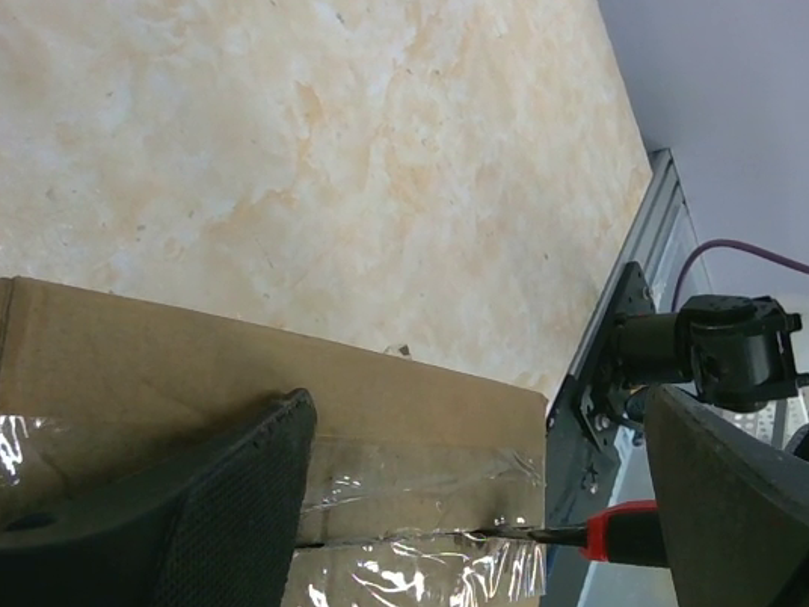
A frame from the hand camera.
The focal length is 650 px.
I want a half-size crop that includes the red-and-black utility knife located at (618, 536). Which half do I discard, right or left?
A) right
B) left
-> B
Which side of the image centre is crowded by the red-and-black utility knife located at (618, 536), right or left?
A) right
B) left
-> A
If you guide a person sharing the camera's view toward the box located at (23, 385) by clock directions, with 12 straight ahead, is it closer to 3 o'clock or 9 o'clock?
A) 9 o'clock
B) 3 o'clock
-> A
